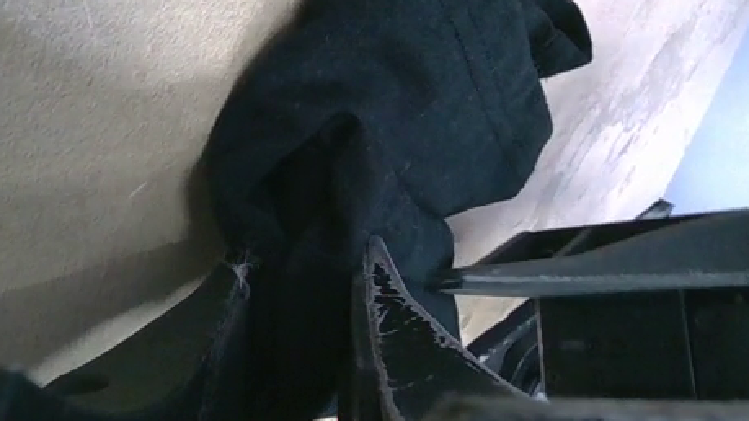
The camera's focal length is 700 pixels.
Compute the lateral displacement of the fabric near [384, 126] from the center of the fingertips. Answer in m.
right by 0.015
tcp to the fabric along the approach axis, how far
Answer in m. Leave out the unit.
0.023
